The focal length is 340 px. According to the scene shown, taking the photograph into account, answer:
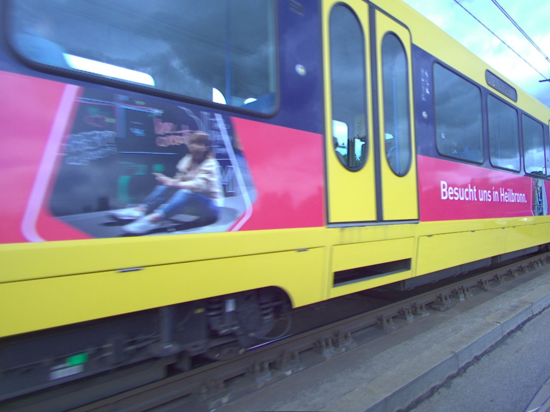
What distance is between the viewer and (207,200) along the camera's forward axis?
6.75 ft

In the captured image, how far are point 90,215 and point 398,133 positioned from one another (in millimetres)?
3131

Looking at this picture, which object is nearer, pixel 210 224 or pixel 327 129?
pixel 210 224

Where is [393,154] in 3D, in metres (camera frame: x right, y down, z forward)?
(1.30, -0.55, 3.68)

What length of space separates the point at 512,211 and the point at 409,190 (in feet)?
10.3

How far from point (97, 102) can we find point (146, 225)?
0.63 metres

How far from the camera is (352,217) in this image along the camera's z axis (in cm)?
288

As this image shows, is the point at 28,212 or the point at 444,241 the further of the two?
the point at 444,241

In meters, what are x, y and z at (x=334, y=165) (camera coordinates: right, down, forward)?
(0.49, -0.32, 2.77)

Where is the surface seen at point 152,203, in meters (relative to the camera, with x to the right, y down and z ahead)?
(-0.65, -0.02, 1.86)

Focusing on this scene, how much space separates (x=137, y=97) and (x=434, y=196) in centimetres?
322

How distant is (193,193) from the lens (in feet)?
6.61

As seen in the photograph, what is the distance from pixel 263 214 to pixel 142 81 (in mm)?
1067

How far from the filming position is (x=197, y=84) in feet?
6.59

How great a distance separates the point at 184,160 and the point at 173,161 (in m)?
0.06

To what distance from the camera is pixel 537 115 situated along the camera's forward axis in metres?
6.53

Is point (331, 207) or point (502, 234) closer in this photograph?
point (331, 207)

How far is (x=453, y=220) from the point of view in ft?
13.3

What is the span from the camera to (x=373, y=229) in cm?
306

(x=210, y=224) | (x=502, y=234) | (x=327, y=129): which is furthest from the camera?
(x=502, y=234)

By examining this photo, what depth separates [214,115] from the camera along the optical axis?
6.92 ft

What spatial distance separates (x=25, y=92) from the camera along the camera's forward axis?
1.55m

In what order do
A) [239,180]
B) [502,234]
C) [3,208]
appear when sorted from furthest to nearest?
1. [502,234]
2. [239,180]
3. [3,208]
